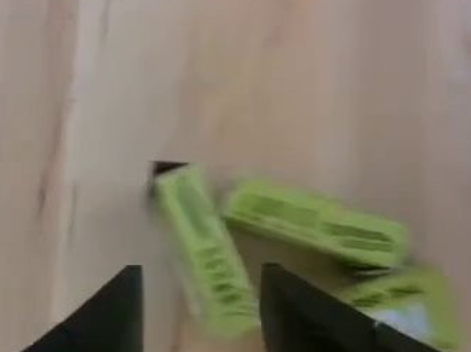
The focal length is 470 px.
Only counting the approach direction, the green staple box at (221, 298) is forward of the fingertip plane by 2 cm.
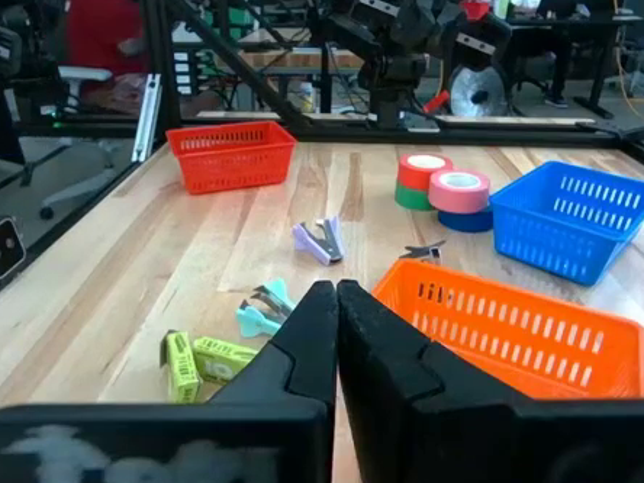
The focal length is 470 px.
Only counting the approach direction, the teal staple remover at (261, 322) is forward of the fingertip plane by 21 cm.
